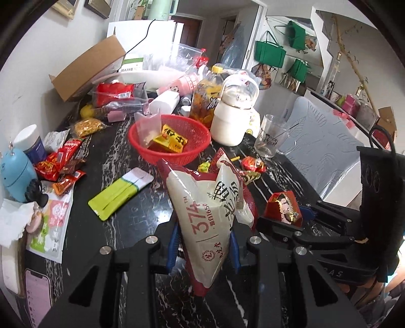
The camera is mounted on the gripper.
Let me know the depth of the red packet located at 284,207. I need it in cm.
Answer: It's about 14.0 centimeters away.
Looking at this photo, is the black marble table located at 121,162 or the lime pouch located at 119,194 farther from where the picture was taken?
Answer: That would be the black marble table.
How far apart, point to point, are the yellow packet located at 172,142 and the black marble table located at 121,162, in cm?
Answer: Somewhere around 12.2 centimeters.
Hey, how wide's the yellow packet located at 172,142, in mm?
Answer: That'd be about 61 millimeters.
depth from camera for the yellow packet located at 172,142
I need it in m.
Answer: 0.337 meters from the camera.
